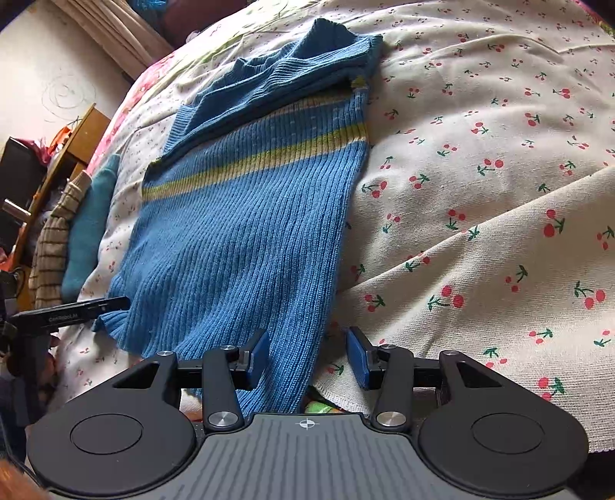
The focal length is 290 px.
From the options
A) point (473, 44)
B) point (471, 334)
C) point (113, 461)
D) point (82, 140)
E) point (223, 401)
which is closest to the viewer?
point (113, 461)

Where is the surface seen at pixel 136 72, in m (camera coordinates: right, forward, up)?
(-1.415, 1.629, 1.582)

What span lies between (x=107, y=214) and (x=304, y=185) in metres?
0.458

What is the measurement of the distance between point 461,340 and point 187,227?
258mm

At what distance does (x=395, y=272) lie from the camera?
0.151 metres

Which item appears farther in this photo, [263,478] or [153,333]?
[153,333]

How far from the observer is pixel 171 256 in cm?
24.8

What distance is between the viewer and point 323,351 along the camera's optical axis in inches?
6.18

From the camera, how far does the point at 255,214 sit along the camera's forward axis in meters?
0.217

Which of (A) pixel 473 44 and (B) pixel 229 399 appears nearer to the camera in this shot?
(B) pixel 229 399

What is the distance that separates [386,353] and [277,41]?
1.715 feet

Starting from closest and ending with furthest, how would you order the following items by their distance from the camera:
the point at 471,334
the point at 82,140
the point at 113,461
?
1. the point at 113,461
2. the point at 471,334
3. the point at 82,140

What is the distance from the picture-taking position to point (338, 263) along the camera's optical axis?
0.164 meters

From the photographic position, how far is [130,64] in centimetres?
154.9

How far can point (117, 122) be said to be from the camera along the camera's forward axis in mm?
872

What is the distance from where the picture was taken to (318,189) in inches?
7.80

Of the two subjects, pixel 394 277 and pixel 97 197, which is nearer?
pixel 394 277

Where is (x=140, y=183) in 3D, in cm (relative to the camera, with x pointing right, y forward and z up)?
(-27.8, 40.0, 13.5)

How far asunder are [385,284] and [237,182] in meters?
0.181

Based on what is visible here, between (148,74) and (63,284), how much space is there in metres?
1.188

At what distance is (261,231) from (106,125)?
5.559 ft

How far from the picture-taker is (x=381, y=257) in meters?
0.162

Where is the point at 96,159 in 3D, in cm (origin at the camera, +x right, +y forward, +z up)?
(-77.8, 78.3, 38.7)
